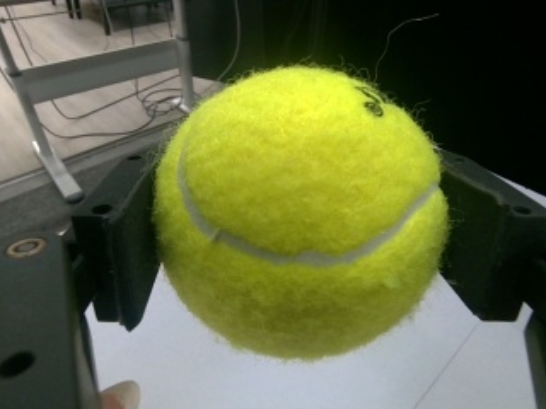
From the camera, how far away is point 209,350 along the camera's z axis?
32.2 centimetres

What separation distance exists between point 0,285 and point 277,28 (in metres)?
1.789

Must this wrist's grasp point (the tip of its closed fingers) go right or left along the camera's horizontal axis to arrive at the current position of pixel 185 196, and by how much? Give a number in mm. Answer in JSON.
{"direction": "left", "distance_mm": 23}

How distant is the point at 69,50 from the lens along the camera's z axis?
2662mm

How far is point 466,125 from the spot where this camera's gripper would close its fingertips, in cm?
115.6

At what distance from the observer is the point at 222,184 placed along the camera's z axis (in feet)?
0.252

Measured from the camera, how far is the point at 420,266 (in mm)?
82

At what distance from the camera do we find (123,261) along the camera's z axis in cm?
7.9

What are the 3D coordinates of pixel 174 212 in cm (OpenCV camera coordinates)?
(-2.3, 0.2, 8.6)

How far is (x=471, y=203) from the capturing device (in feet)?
0.286

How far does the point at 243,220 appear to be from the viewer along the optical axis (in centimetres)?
7.6

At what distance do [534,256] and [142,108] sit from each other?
2304 millimetres

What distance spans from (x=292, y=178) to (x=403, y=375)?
0.305 meters

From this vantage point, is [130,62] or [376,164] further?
[130,62]

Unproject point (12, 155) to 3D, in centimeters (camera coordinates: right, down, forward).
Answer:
(-121.9, -22.8, 170.4)

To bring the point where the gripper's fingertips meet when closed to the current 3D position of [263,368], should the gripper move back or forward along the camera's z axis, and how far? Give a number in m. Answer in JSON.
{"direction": "forward", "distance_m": 0.204}

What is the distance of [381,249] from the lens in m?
0.077

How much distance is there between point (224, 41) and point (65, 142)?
3.112 ft

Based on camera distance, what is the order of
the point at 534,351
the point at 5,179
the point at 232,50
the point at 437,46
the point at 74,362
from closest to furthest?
the point at 74,362, the point at 534,351, the point at 437,46, the point at 5,179, the point at 232,50

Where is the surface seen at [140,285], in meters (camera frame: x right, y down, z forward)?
(-0.031, 0.019, 0.087)

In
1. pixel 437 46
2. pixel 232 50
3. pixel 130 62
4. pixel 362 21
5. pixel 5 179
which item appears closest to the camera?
pixel 437 46

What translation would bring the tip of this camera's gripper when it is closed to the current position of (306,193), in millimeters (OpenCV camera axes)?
(4, 2, -34)

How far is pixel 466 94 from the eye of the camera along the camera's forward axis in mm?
1053

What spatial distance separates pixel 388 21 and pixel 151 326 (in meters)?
1.277

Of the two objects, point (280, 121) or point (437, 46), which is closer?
point (280, 121)

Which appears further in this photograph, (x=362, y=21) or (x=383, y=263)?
(x=362, y=21)
